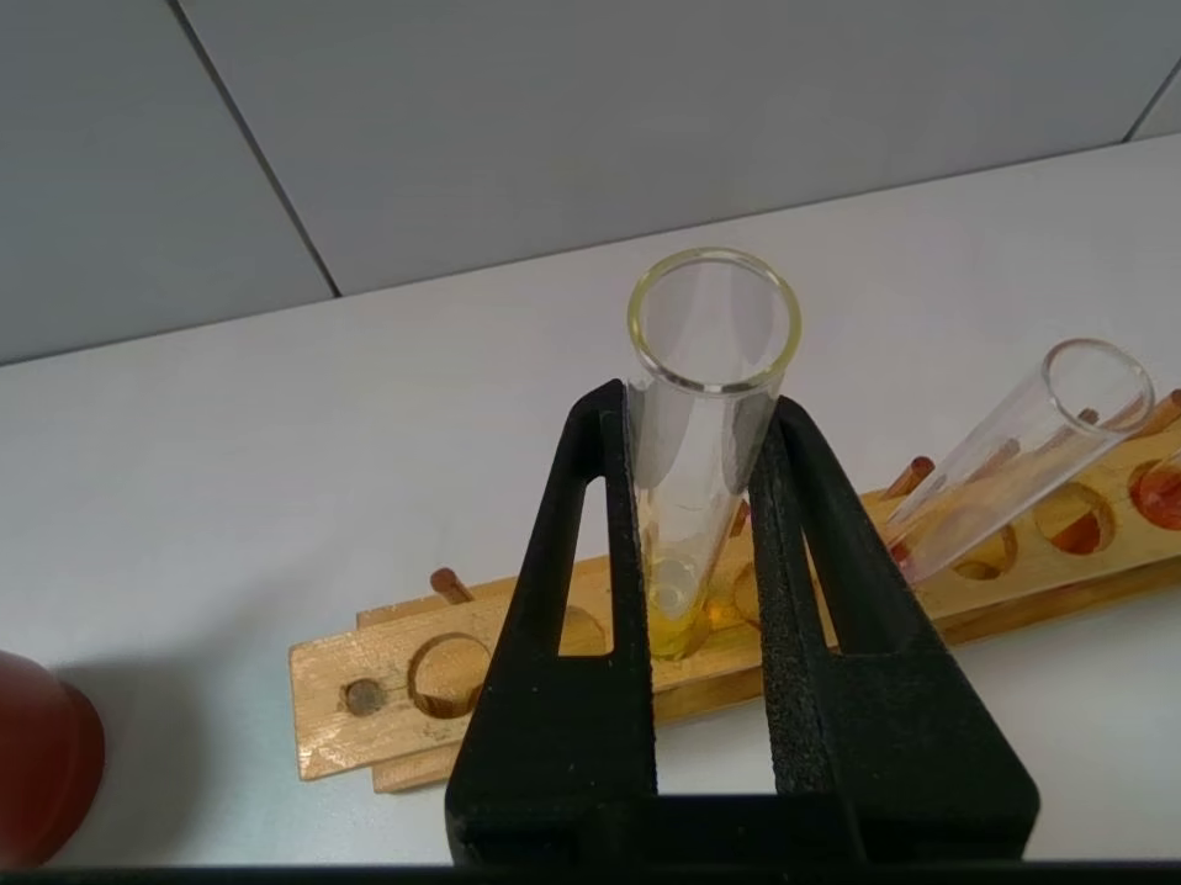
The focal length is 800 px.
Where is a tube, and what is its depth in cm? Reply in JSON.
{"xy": [1043, 435], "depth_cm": 13.4}
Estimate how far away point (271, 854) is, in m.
0.270
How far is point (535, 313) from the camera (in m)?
0.371
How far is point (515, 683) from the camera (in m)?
0.081
